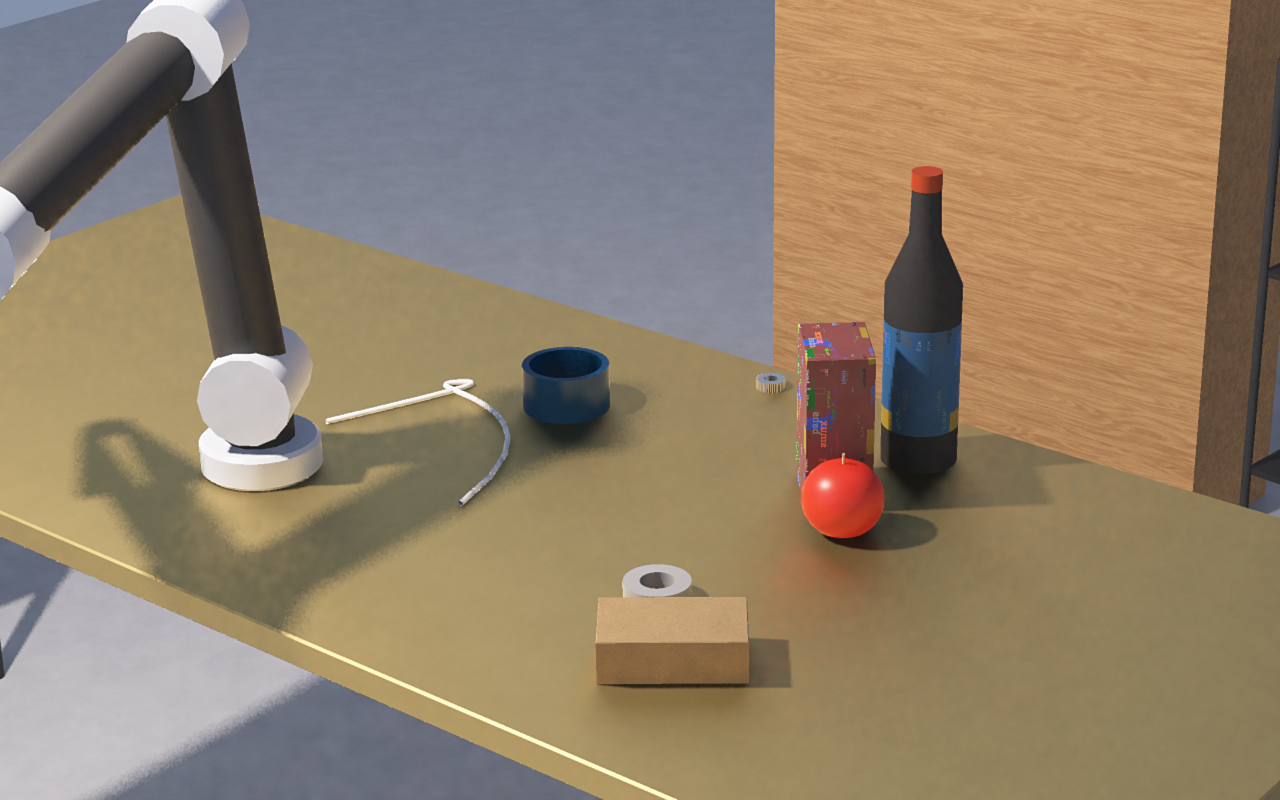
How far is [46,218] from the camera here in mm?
2285

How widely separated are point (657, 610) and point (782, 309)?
2.566m

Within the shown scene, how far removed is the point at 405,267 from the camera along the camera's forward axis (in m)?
3.149

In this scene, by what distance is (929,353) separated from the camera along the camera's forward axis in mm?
2560

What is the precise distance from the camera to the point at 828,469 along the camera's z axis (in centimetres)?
246.4

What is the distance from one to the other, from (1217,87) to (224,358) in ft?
6.729

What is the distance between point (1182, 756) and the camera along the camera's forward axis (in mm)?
2128

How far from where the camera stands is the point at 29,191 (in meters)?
2.271

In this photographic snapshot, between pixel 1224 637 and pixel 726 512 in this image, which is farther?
pixel 726 512

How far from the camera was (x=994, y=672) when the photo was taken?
7.397 feet

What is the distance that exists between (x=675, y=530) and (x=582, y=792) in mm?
1343

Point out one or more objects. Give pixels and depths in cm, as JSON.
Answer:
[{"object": "gear", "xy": [770, 382], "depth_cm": 279.7}, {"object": "box", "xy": [834, 395], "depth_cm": 248.5}]

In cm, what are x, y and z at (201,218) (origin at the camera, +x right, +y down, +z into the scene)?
(-41.5, -17.2, 251.1)

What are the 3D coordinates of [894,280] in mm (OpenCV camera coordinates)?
(245, -115, 2553)

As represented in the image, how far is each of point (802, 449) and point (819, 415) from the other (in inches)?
2.40

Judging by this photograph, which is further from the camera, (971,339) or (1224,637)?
(971,339)

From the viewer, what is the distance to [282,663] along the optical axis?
4.123 metres

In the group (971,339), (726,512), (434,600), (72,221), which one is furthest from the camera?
(72,221)
